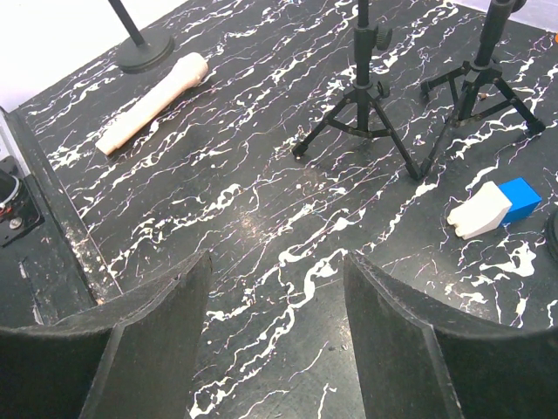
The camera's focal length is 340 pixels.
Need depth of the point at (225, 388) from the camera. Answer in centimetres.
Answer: Maybe 34.1 cm.
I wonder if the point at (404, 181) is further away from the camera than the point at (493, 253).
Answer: yes
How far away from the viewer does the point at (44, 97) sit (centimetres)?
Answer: 70.0 cm from the camera.
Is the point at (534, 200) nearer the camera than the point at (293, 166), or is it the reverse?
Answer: the point at (534, 200)
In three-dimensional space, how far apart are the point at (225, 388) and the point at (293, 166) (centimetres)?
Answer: Looks like 28.2 cm.
